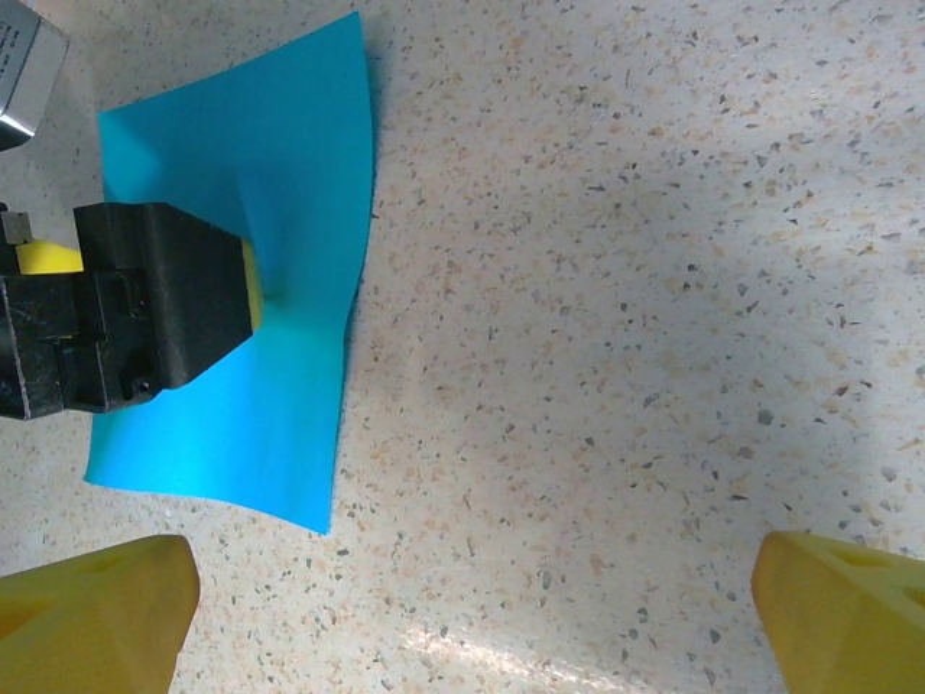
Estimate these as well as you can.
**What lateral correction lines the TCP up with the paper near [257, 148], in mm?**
96 millimetres left, more or less.

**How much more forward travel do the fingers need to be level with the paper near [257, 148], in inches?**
The paper near [257, 148] is 7.9 inches ahead.

